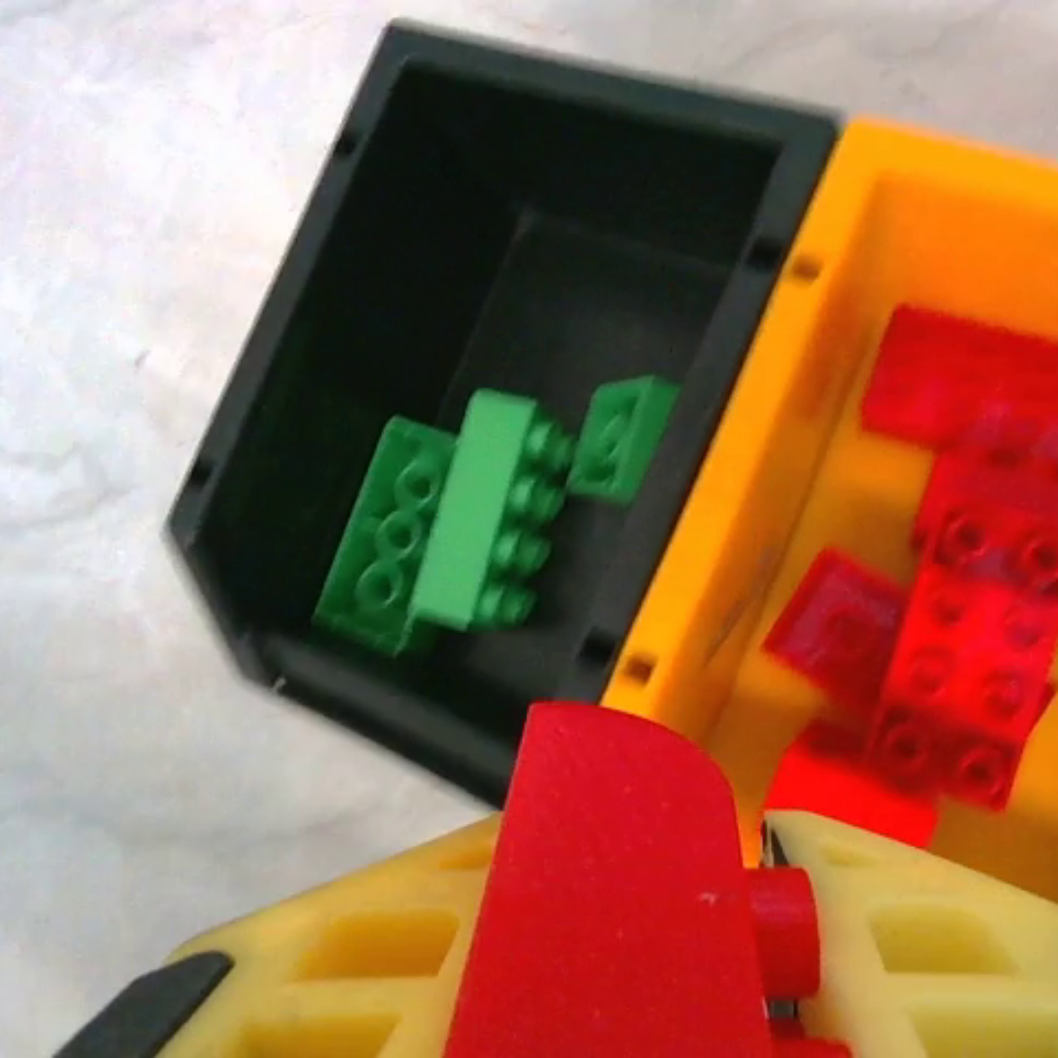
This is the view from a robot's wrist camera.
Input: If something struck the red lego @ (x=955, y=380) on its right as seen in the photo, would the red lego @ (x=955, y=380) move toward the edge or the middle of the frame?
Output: the middle
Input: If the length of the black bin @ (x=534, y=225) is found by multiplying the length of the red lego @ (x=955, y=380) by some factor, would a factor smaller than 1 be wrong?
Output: yes
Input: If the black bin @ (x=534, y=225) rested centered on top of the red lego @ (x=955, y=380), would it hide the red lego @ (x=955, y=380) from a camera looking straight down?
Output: yes
